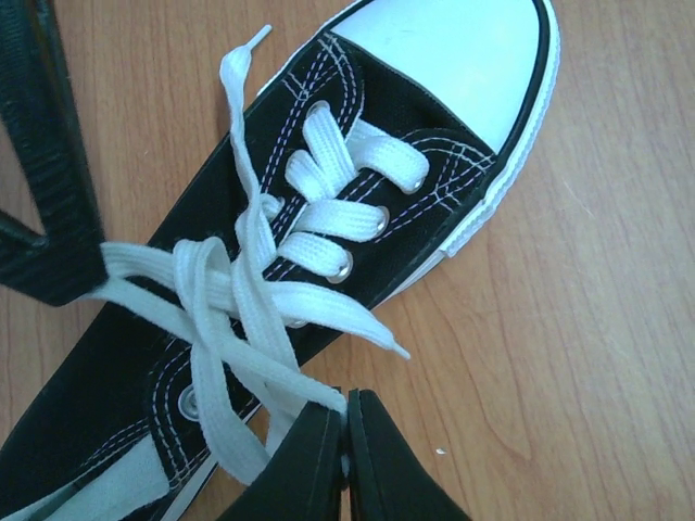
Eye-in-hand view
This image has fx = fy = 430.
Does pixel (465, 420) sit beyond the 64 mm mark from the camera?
yes
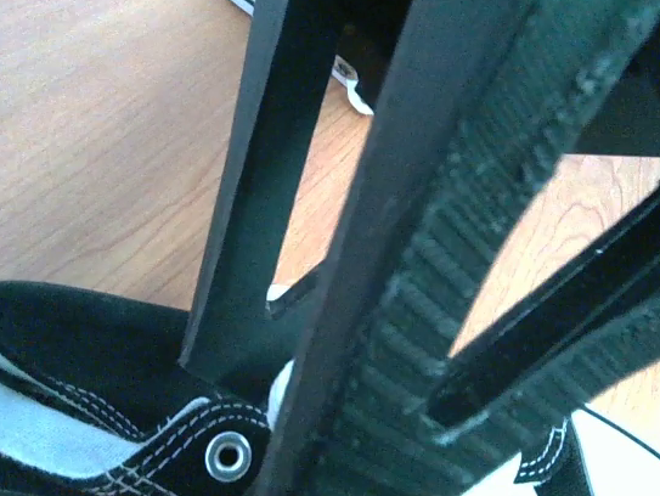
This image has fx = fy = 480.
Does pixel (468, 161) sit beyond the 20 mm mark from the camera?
yes
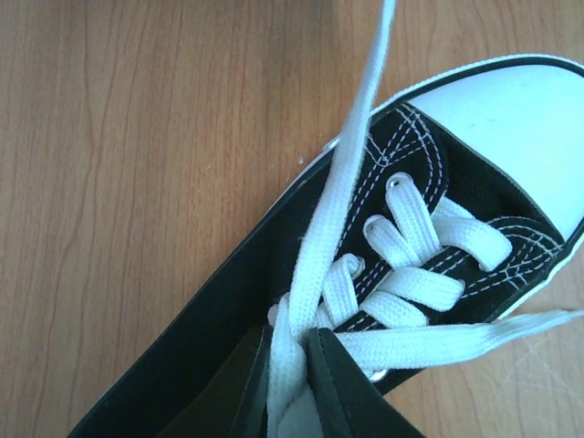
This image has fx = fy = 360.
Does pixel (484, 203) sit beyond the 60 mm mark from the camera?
yes
